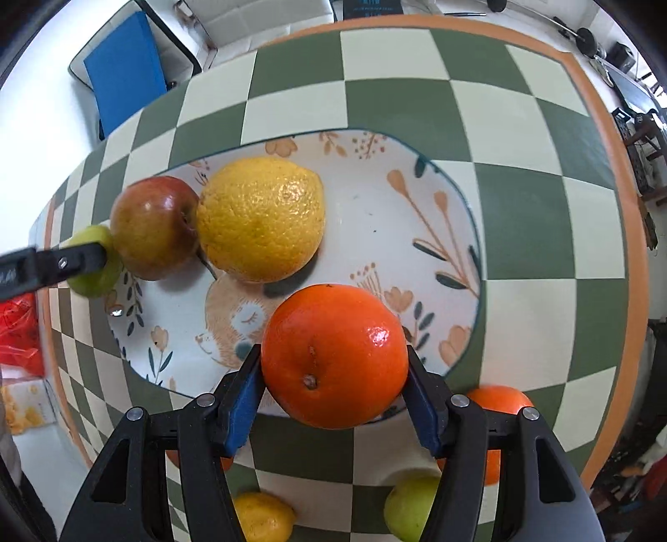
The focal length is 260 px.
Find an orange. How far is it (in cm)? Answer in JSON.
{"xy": [334, 352], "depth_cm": 8.0}
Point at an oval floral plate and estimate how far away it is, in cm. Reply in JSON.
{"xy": [399, 234], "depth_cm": 13.4}
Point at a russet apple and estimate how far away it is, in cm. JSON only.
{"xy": [154, 221], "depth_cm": 10.8}
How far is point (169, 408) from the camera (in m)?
0.182
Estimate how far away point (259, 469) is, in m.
0.164
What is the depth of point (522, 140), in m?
0.124
